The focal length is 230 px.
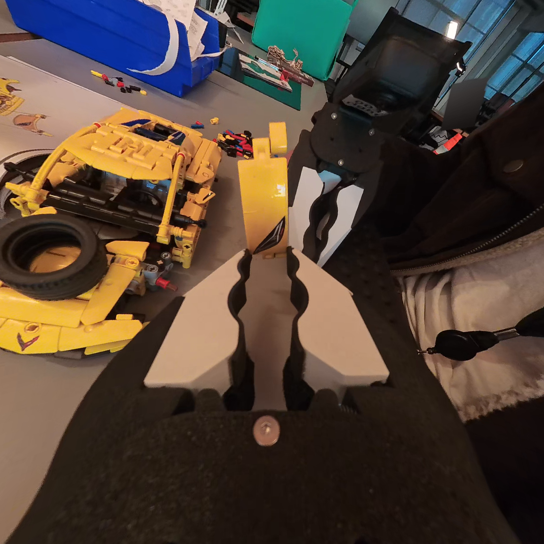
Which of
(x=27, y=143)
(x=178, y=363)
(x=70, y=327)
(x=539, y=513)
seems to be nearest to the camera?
(x=178, y=363)

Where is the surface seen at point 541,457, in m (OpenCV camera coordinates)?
(0.183, 0.127, 0.156)

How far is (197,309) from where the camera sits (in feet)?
0.29

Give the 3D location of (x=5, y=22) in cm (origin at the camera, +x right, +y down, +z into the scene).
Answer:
(-42.9, -40.3, 36.8)

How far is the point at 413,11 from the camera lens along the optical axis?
4.67 metres

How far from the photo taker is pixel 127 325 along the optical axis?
0.13 metres

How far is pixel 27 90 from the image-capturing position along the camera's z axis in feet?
0.92

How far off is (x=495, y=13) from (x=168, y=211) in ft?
25.67

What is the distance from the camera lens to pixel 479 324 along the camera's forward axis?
0.25m

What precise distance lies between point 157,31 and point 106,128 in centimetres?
31.5

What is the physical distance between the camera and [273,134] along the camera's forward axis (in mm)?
113

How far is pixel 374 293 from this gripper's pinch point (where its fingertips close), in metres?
0.15

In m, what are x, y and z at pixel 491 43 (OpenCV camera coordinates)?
(4.420, -4.602, 4.603)

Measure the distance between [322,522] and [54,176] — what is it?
0.786ft

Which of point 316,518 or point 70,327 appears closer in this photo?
point 316,518

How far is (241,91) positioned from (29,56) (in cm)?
40.3

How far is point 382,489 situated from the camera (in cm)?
4.2

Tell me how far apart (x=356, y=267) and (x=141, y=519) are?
263mm

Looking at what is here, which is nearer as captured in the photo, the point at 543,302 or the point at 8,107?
the point at 543,302

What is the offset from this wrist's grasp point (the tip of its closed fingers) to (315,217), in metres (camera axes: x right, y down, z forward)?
(0.059, -0.060, 0.160)

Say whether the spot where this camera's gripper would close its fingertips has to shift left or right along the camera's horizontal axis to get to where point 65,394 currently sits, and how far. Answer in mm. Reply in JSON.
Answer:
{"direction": "left", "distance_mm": 118}

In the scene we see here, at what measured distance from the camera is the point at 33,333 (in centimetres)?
11.8

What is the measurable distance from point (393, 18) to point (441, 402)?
153.7 centimetres

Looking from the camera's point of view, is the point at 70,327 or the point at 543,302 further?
the point at 543,302

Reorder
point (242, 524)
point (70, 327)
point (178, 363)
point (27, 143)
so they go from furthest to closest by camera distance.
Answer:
1. point (27, 143)
2. point (70, 327)
3. point (178, 363)
4. point (242, 524)

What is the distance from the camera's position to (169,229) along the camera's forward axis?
17.4 cm

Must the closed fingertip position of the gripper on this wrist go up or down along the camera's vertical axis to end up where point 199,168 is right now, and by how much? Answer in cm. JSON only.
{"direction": "up", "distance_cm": 9.1}
